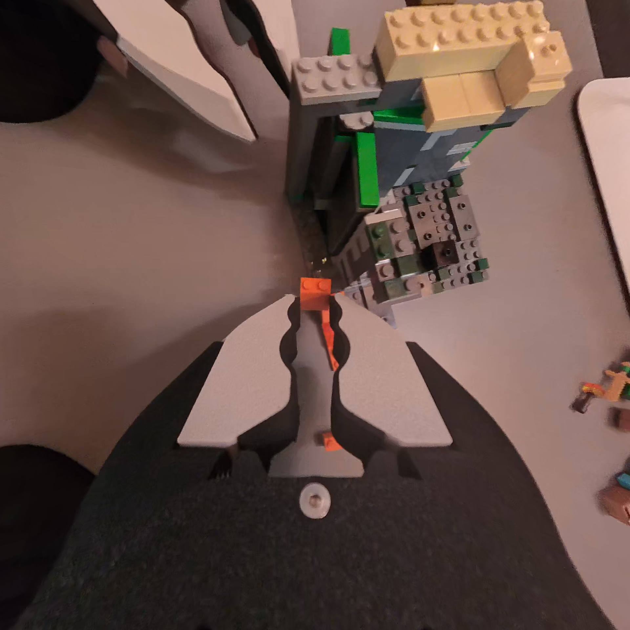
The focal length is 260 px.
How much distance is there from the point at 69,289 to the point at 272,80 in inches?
7.57

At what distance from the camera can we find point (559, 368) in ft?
0.66

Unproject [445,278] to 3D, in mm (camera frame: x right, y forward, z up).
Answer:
(92, 187, 26)

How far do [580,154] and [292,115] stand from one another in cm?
26.0

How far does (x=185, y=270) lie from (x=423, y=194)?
17.4 cm

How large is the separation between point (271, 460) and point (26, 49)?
27.4 cm

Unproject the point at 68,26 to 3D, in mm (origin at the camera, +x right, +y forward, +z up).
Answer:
(-145, 155, 169)

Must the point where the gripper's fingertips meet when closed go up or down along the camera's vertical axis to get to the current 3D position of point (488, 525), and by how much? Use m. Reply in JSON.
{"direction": "down", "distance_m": 0.046}

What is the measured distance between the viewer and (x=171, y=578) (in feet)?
0.13

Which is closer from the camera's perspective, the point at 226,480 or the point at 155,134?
the point at 226,480

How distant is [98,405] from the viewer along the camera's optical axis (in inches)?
6.02

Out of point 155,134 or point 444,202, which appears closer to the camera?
point 155,134

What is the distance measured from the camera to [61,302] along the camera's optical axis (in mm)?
155

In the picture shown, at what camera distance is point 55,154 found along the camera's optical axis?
0.16 meters

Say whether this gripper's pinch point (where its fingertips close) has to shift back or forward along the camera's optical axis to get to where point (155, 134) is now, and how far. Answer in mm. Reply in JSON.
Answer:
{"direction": "forward", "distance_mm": 28}

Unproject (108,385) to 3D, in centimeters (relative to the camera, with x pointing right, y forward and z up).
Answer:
(-12.1, 15.4, -4.1)

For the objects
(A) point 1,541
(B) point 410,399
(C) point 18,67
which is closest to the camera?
(B) point 410,399

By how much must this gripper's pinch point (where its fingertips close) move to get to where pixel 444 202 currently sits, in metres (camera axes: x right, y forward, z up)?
(0.096, 0.051, 0.074)

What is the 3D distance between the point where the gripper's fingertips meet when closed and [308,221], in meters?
0.06

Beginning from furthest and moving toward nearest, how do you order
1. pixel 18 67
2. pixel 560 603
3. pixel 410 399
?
pixel 18 67 > pixel 410 399 > pixel 560 603

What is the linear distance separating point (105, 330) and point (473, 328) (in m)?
0.24

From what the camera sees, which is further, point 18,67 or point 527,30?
point 18,67

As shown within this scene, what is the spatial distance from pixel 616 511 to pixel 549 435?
64mm

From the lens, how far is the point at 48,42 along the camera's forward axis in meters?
0.15

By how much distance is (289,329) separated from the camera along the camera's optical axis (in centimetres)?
10.1

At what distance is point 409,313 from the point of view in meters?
0.19

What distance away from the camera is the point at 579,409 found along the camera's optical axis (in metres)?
0.19
